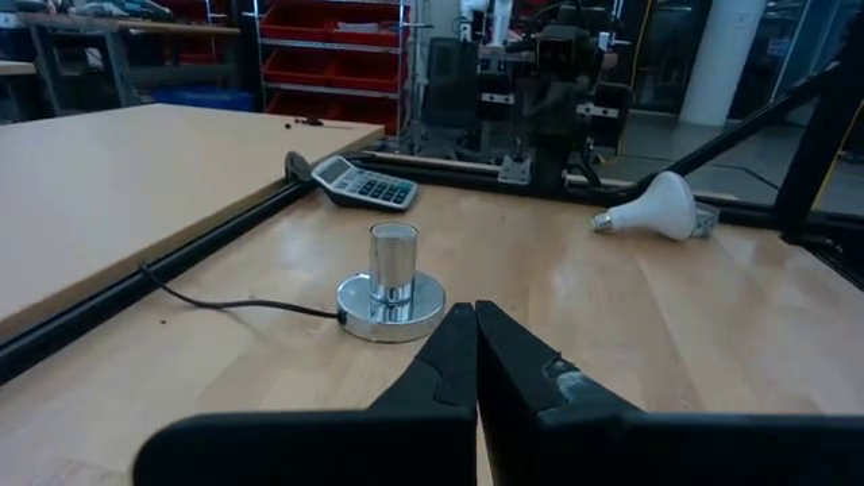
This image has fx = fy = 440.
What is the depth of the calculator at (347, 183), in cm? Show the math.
Physical size ≈ 14.6 cm
Edge pixels: (312, 171), (409, 205)
Size in the image = sqrt((409 - 312)^2 + (205 - 171)^2) = 103 px
Distance from the camera = focal length * physical size / size in the image = 440 * 14.6 / 103 = 62.4 cm
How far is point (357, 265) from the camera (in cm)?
47.2
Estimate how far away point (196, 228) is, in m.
0.539
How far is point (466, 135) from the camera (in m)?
3.866
